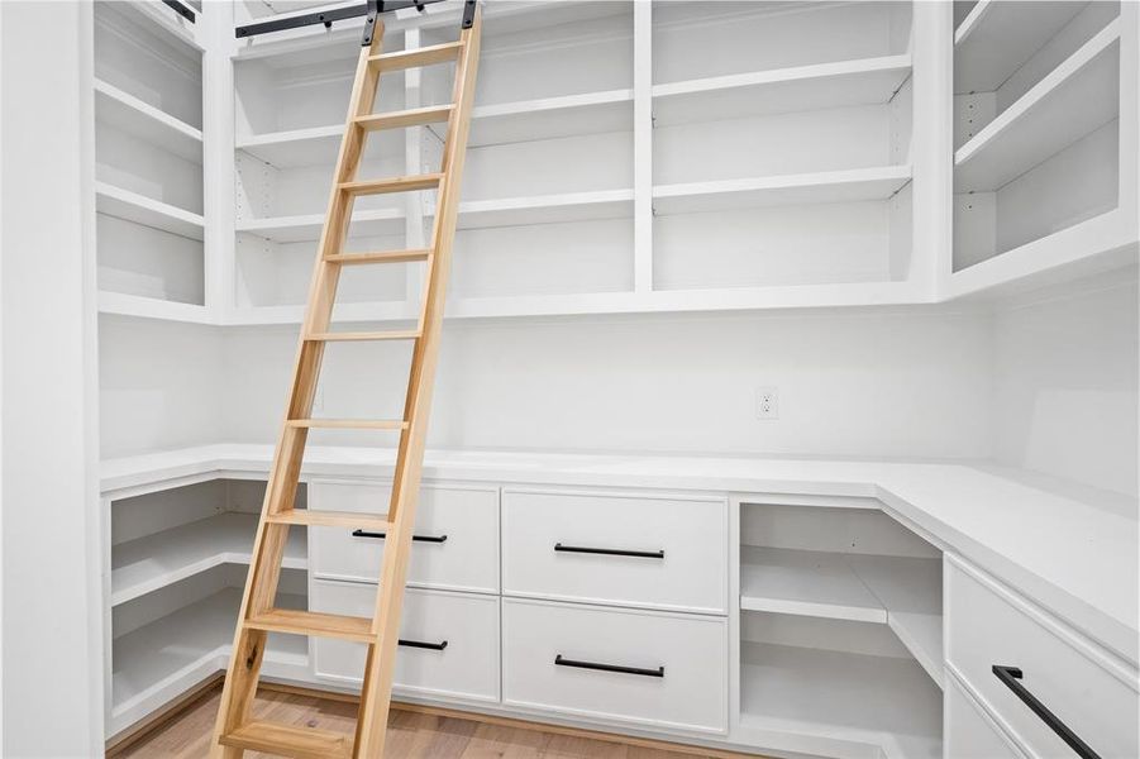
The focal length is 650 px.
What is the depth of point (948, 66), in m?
1.938
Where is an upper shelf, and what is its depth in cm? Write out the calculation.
Pixel: (782, 90)
Edge pixels: (653, 105), (909, 75)
Size in pixels = √((909 − 653)² + (105 − 75)²) = 258 px
Real size ≈ 86.0 cm
Distance from the camera = focal length × real size ÷ size in pixels = 650 × 86.0 ÷ 258 = 216.7 cm
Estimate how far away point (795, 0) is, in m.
2.320
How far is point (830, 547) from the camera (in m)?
2.346
